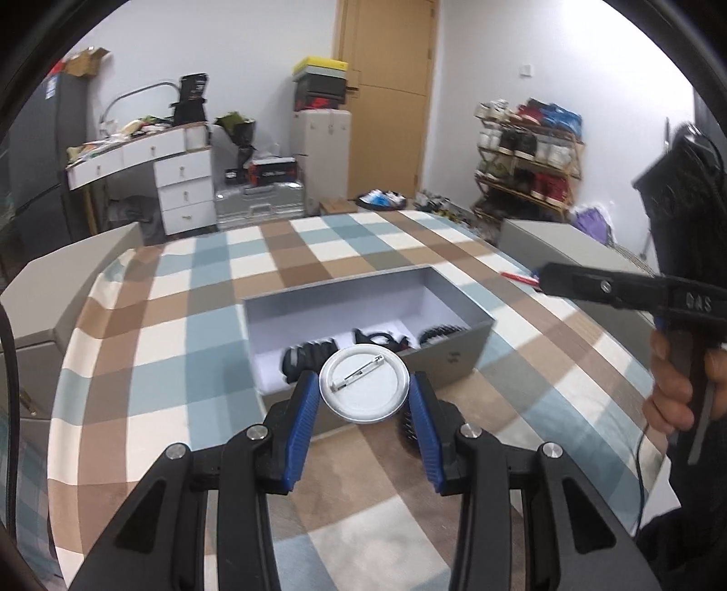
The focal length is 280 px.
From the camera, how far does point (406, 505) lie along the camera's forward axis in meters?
0.15

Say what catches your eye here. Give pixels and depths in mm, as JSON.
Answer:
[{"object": "round white pin badge", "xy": [363, 384], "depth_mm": 128}, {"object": "grey open box", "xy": [459, 355], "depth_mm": 210}, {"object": "checked tablecloth", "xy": [181, 345], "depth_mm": 243}]

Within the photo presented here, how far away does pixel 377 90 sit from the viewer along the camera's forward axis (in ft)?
5.60

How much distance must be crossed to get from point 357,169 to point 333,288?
213.8 cm

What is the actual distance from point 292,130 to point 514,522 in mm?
1999

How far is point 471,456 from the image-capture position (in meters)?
0.07

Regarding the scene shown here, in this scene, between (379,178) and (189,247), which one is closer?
(189,247)

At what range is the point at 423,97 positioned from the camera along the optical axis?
1.86m

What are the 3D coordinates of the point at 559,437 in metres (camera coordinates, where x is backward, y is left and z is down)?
(-0.185, -0.173, 0.112)

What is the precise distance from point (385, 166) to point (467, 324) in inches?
89.32

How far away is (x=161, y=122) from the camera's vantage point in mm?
1019

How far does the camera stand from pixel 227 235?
1.546 ft

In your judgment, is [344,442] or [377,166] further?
[377,166]

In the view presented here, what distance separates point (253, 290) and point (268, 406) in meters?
0.22

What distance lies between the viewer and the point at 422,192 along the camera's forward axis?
2270mm

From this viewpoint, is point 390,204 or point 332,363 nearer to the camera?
point 332,363

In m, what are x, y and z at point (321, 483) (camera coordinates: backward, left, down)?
(-0.158, 0.028, 0.114)

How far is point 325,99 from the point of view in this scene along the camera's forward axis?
1.34 metres
